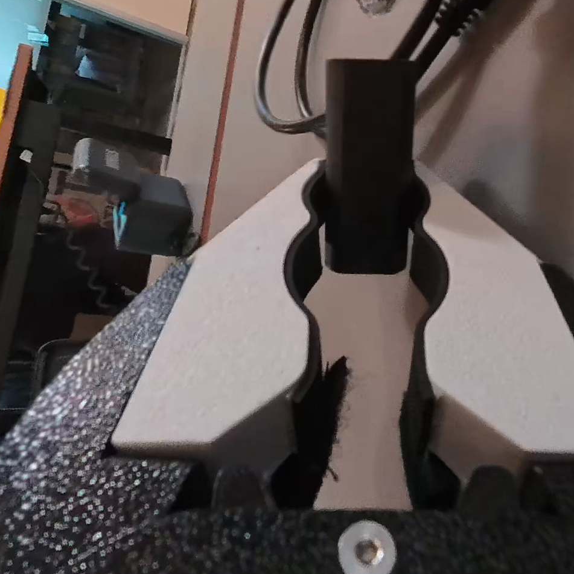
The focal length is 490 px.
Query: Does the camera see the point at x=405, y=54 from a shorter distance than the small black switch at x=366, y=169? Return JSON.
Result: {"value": false}
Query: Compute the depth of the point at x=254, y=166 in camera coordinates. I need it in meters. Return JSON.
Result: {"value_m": 0.310}
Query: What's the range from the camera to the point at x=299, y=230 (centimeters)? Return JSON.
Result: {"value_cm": 10.3}
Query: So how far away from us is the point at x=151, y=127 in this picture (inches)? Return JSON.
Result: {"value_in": 154.5}
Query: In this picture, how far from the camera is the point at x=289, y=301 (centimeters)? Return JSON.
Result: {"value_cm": 8.8}
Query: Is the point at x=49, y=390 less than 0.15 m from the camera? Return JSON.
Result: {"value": true}
